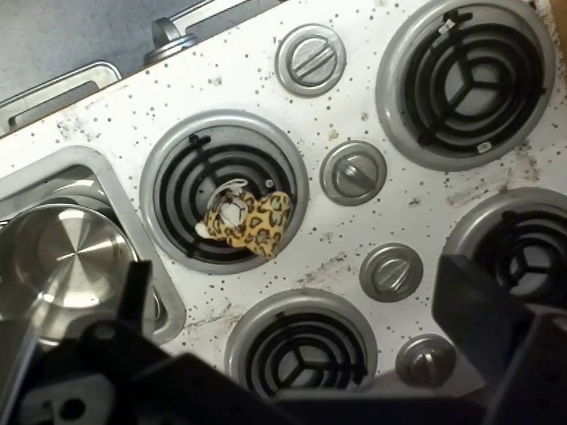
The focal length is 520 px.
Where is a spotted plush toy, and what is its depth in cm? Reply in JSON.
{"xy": [245, 221], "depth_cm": 38.8}
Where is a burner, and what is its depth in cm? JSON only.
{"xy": [465, 83], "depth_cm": 38.1}
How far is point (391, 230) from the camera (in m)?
0.413
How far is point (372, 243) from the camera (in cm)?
41.5
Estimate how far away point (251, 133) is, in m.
0.386
